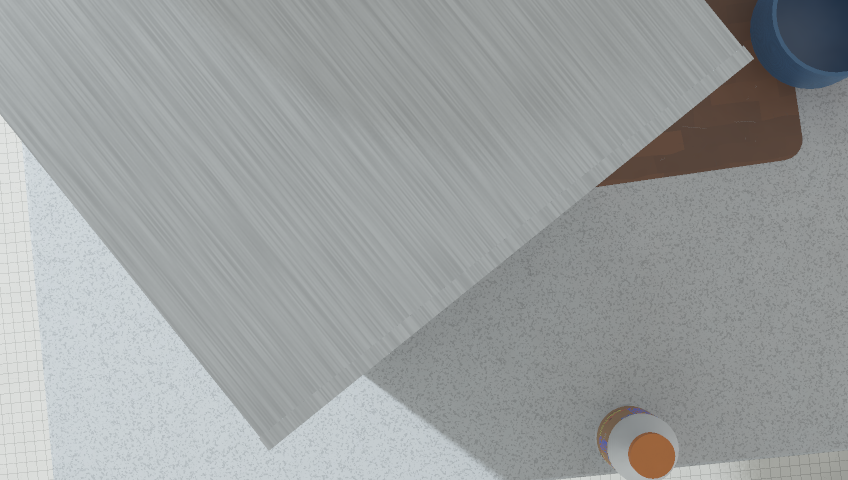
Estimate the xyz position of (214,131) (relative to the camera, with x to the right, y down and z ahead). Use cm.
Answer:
(-7.7, -4.0, 61.6)

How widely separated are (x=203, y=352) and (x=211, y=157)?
0.071 metres

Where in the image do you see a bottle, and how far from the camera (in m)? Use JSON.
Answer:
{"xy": [636, 443], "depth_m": 1.127}

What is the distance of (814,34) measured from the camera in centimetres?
127.1

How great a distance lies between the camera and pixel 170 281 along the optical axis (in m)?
0.615

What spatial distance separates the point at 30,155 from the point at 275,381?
0.709m

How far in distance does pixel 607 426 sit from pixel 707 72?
2.056 ft

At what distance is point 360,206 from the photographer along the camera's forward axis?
24.25 inches

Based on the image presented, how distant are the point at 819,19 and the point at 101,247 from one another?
0.568 meters

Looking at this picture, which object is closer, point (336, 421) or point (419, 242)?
point (419, 242)

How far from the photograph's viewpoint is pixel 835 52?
50.02 inches

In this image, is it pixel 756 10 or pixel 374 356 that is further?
pixel 756 10

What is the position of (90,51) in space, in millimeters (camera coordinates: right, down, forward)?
(-122, -69, 617)

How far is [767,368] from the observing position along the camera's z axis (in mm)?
1270

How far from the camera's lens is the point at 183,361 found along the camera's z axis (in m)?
1.268

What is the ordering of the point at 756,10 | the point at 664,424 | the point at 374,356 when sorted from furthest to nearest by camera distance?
the point at 756,10
the point at 664,424
the point at 374,356

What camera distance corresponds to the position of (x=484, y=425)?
126.8cm

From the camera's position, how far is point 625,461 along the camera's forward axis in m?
1.151
